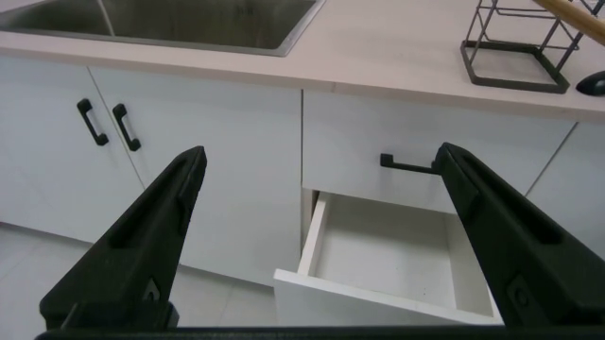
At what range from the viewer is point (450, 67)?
483 millimetres

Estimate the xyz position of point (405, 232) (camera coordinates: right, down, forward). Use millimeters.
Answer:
(249, 142, 749)

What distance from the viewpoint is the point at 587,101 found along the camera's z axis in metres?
0.405

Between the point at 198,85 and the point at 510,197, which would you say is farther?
the point at 198,85

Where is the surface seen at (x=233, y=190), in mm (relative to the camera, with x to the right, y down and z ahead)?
(-143, 35, 662)

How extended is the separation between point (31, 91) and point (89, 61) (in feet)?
0.685

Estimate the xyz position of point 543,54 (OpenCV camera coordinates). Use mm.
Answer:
(377, -187, 486)

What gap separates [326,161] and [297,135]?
0.072m

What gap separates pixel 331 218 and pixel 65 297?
2.363ft

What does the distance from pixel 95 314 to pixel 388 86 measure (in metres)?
0.427

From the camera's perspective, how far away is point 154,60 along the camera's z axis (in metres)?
0.493

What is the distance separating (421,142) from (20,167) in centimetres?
96.7

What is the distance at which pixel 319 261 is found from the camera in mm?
660

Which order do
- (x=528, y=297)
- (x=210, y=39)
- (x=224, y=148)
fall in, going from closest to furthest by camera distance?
(x=528, y=297)
(x=224, y=148)
(x=210, y=39)

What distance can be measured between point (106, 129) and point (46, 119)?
0.143 m

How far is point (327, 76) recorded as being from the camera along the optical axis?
449 mm

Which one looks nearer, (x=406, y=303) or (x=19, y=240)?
(x=406, y=303)

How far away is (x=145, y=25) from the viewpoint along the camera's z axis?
924mm

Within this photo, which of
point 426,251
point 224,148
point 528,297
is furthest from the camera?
point 426,251

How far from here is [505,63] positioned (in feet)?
1.602

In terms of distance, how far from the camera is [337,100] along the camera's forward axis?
472 mm

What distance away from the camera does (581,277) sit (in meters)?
0.070

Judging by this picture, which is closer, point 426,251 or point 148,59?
point 148,59
